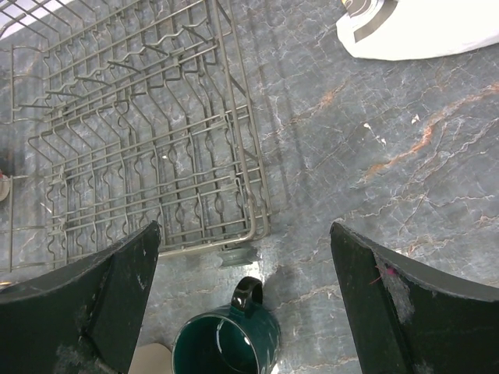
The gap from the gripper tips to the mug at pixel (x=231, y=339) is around 23.8 cm.
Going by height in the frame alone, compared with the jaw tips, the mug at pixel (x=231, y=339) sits lower.
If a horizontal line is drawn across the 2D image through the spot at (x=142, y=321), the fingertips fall above it.
